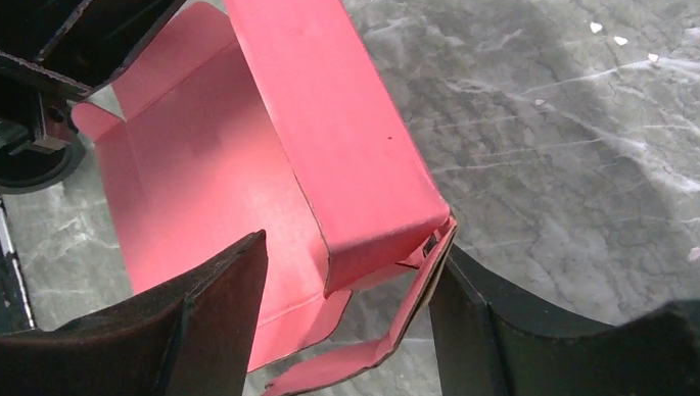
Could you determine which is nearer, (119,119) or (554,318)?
(554,318)

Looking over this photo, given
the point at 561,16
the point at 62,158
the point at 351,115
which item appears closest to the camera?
the point at 351,115

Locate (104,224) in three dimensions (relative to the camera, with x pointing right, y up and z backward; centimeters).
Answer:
(-15.1, -1.6, -27.6)

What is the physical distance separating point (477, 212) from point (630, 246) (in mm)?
58

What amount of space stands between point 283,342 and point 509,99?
0.137 meters

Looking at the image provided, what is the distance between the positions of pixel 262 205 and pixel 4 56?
0.317 ft

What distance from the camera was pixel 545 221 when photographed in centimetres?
17.6

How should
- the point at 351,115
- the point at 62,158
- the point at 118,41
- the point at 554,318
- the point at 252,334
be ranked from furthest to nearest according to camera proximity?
the point at 62,158
the point at 118,41
the point at 252,334
the point at 351,115
the point at 554,318

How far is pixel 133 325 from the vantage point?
0.073 meters

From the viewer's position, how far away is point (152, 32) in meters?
0.155

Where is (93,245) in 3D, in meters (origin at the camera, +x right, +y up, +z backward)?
(-0.159, -0.029, -0.279)

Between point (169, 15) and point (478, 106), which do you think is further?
point (478, 106)

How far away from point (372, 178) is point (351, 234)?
1.3 centimetres

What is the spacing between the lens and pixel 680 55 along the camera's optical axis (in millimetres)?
159

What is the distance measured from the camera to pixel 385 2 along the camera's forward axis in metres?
0.207

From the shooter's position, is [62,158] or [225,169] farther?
[62,158]

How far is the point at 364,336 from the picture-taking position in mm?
205

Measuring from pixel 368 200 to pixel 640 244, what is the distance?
0.128 metres

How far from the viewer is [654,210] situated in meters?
0.161

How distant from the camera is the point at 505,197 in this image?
18.3cm

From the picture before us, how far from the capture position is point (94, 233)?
0.914 feet

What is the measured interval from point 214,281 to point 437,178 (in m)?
0.120

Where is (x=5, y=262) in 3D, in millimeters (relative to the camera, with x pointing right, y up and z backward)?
(-239, -45, -312)
